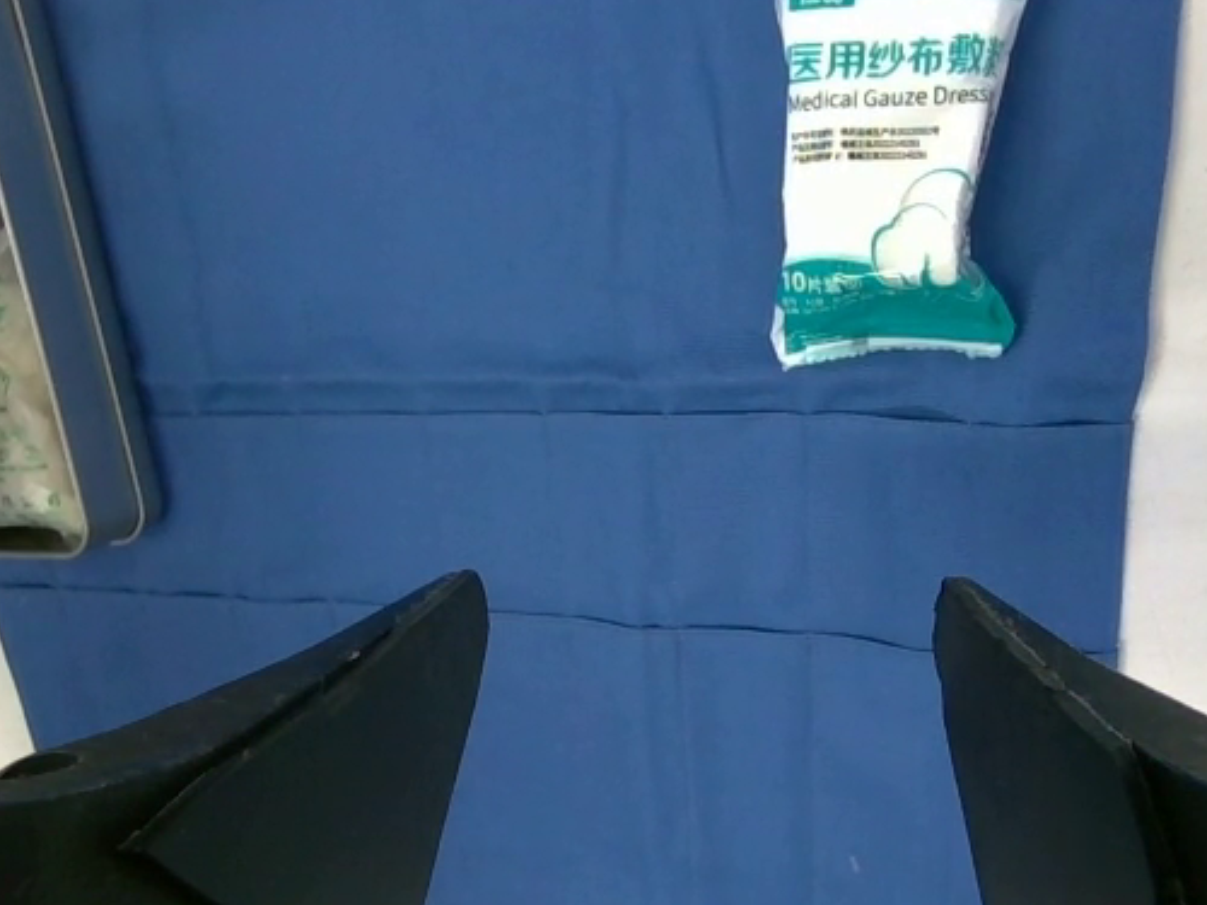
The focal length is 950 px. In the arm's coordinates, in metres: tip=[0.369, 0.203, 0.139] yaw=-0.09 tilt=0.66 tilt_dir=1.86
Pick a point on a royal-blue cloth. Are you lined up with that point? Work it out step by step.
Royal-blue cloth: pixel (438, 167)
Where the gripper would land if lowered vertically: (844, 434)
Error right in the picture ≈ -0.120 m
Error up in the picture ≈ 0.073 m
Picture right, in the arm's axes = (cos(yaw), sin(yaw)) = (cos(-0.09), sin(-0.09)) = (0.996, -0.090)
Picture up, in the arm's axes = (-sin(yaw), cos(yaw)) = (0.090, 0.996)
Move = error right * picture right + error up * picture up = -0.120 * (0.996, -0.090) + 0.073 * (0.090, 0.996) = (-0.113, 0.084) m
Goal = tip + move = (0.369, 0.203) + (-0.113, 0.084) = (0.256, 0.287) m
Length of the move = sqrt((-0.113)^2 + 0.084^2) = 0.141 m
Lined up (within 0.02 m)? 0.141 >= 0.02, so no
